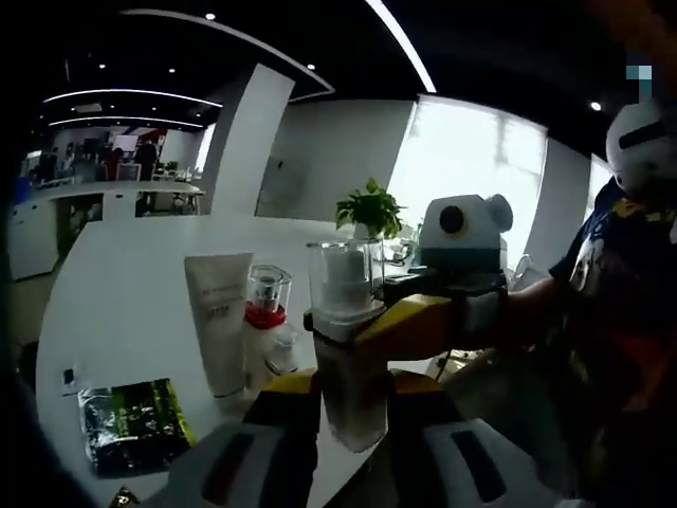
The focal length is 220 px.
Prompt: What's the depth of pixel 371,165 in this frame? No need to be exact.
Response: Roughly 2.5 m from the viewpoint.

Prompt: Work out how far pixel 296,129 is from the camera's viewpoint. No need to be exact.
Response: Maybe 3.0 m.

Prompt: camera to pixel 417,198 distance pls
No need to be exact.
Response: It's about 2.3 m away.

